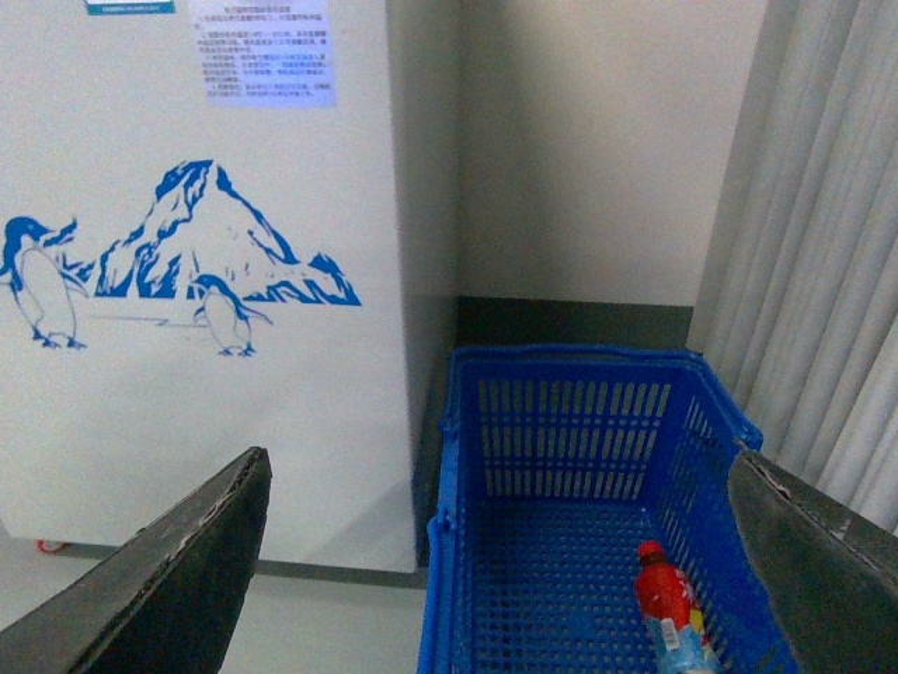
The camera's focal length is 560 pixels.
Forward gap along the gripper's pointing direction between gripper tips and the fridge at (229,202)? Round it.
Answer: 37 centimetres
Is the gripper currently to the right of the fridge at (229,202), so that it must move left?
Answer: Yep
